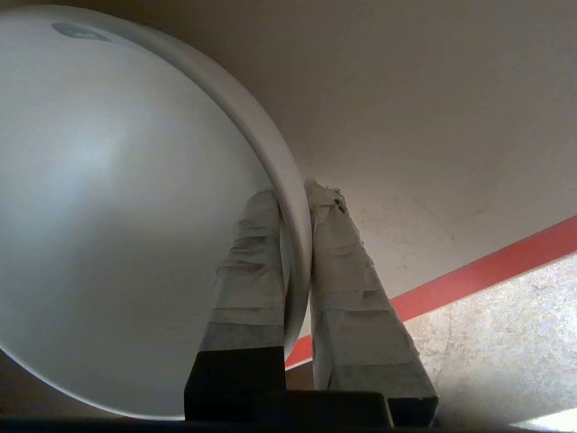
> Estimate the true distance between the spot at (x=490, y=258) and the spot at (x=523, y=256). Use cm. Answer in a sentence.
The direct distance between the spot at (x=490, y=258) and the spot at (x=523, y=256) works out to 0.8cm.
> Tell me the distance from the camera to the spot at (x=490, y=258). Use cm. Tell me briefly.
The spot at (x=490, y=258) appears at a camera distance of 11.8cm.
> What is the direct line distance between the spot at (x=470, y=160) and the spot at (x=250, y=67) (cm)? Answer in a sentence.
The distance of the spot at (x=470, y=160) from the spot at (x=250, y=67) is about 7.0cm.
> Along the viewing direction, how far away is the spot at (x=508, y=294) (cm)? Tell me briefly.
The spot at (x=508, y=294) lies at roughly 58.1cm from the camera.
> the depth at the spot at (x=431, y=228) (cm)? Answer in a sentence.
The distance between the lens and the spot at (x=431, y=228) is 11.6cm.
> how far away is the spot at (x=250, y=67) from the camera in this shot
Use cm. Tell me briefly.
The camera depth at the spot at (x=250, y=67) is 12.0cm.
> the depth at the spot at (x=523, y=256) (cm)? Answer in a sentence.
From where the picture was taken, the spot at (x=523, y=256) is about 11.5cm away.
